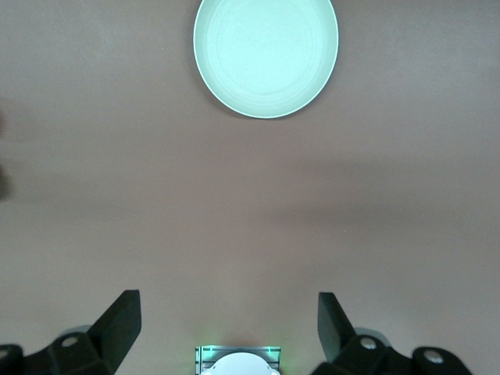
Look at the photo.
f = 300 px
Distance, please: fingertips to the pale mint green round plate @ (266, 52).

Around 432 mm, I'd say.

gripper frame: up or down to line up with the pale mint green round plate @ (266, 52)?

It's up in the gripper's frame.

